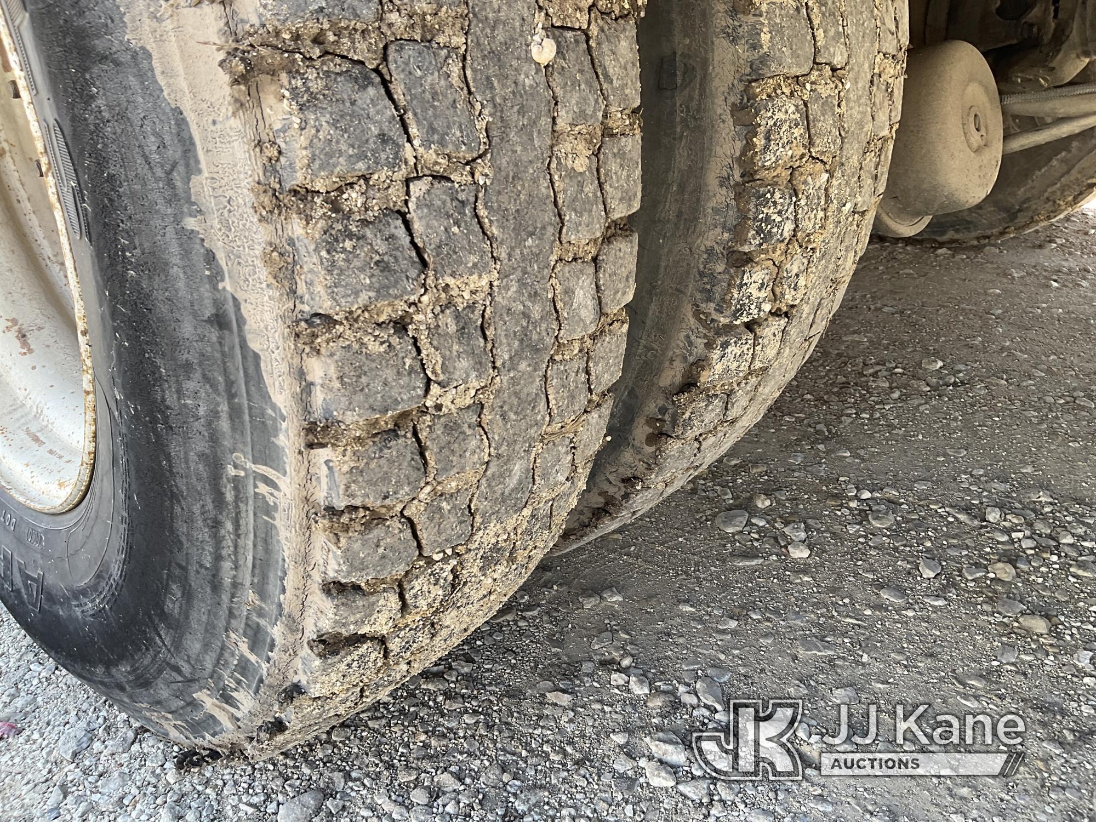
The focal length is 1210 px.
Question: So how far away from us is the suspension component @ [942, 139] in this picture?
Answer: Depth: 125.6 centimetres.

